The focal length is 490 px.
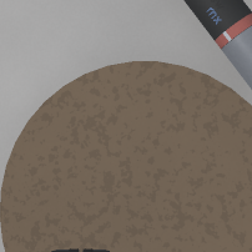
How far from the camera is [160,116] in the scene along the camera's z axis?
0.516ft

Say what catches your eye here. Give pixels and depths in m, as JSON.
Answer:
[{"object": "battery", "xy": [223, 14], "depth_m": 0.144}, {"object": "coaster", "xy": [159, 202], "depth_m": 0.158}]

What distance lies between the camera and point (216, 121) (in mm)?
155

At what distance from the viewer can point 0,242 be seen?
0.17 meters

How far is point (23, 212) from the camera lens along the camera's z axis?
0.538 ft

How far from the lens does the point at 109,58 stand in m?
0.16

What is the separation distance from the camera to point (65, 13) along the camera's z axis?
0.17 metres
